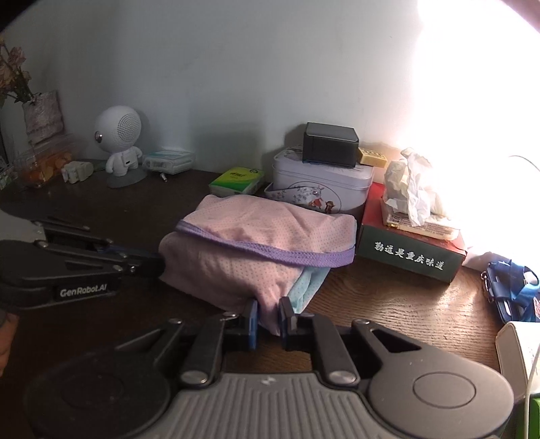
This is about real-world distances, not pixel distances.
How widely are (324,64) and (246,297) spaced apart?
26.1 cm

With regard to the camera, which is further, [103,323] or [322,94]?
[322,94]

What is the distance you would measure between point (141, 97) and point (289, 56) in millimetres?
287

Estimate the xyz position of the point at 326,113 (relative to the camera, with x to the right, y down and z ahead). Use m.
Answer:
(0.068, -0.155, 0.265)

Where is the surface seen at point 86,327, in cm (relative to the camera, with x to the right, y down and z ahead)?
(-15.0, 6.8, 15.6)

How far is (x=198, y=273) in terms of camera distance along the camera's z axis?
0.176 metres

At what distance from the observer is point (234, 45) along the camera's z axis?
0.826 ft

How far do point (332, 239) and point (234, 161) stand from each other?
239 mm

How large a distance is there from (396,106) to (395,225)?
140 mm

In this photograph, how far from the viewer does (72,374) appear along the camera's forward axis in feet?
0.146

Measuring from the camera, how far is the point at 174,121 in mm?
364

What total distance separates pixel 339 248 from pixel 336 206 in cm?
7.5

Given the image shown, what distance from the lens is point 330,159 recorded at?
0.230 meters

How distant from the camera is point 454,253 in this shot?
0.579 feet

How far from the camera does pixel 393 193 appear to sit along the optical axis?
198mm

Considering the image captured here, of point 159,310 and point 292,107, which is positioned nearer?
point 159,310

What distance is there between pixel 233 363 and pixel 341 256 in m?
0.107

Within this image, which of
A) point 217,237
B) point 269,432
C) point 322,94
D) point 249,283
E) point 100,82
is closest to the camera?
point 269,432

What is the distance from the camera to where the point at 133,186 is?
1.148 ft

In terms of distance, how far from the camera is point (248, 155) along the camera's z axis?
0.346 metres

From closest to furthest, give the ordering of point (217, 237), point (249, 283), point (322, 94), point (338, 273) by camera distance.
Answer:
1. point (249, 283)
2. point (217, 237)
3. point (338, 273)
4. point (322, 94)

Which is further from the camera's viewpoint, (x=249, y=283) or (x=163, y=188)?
(x=163, y=188)

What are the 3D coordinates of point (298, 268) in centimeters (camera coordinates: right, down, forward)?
(1.8, 1.6, 15.8)
